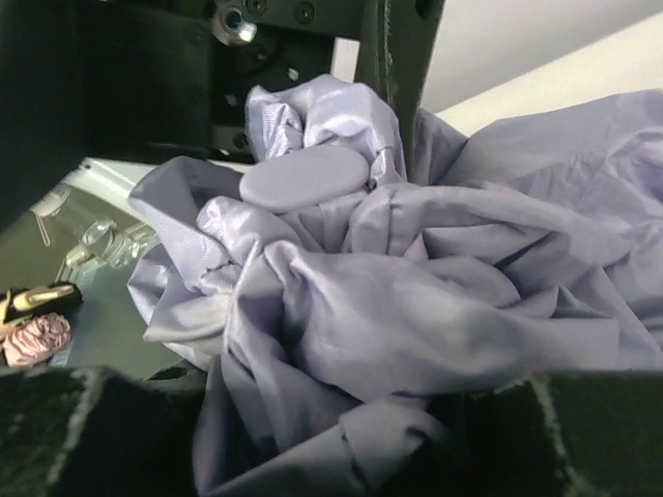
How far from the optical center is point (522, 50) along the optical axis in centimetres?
67.7

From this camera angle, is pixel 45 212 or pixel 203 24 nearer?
pixel 203 24

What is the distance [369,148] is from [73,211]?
2.482 feet

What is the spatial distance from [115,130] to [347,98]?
0.306 feet

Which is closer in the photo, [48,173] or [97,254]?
[48,173]

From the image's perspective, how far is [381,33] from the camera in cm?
12.8

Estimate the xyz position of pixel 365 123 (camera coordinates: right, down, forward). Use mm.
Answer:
(7, -33, 105)

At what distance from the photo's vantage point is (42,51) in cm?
10.8

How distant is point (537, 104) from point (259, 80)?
1.859ft

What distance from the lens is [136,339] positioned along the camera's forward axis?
65.5cm

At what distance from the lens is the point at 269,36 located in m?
0.151

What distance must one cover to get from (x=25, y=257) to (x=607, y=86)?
118.7 cm

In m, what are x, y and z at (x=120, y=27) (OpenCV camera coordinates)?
(-0.071, -0.074, 0.133)

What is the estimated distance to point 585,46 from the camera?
2.193 feet

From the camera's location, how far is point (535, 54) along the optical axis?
0.683m

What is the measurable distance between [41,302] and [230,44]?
704 mm

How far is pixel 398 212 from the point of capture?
9.2 cm

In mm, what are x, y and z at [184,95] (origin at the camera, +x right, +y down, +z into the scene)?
(-56, -58, 150)

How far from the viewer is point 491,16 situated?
2.074 feet

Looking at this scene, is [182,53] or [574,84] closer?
[182,53]
